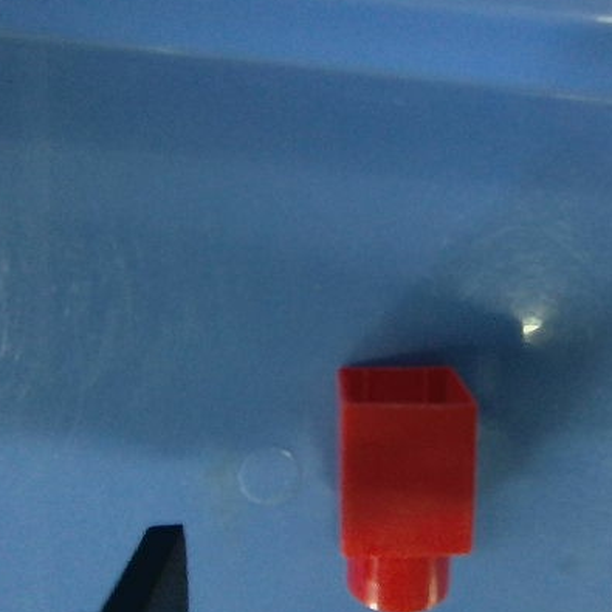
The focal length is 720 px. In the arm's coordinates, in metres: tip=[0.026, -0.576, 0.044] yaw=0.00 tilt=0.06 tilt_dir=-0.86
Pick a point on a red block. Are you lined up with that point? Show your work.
Red block: pixel (408, 477)
Spot straight below the gripper: (404, 525)
Offset right in the image ~ 0.000 m
Offset up in the image ~ 0.012 m
Image right, in the arm's axes = (cos(yaw), sin(yaw)) = (cos(0.00), sin(0.00)) = (1.000, 0.000)
Image up, in the arm's axes = (-sin(yaw), cos(yaw)) = (0.000, 1.000)
Move = offset right * image right + offset up * image up = 0.000 * (1.000, 0.000) + 0.012 * (0.000, 1.000) = (0.000, 0.012) m
Target = tip + move = (0.026, -0.576) + (0.000, 0.012) = (0.026, -0.564) m
Length of the move = sqrt(0.000**2 + 0.012**2) = 0.012 m
Lined up (within 0.02 m)? 0.012 < 0.02, so yes
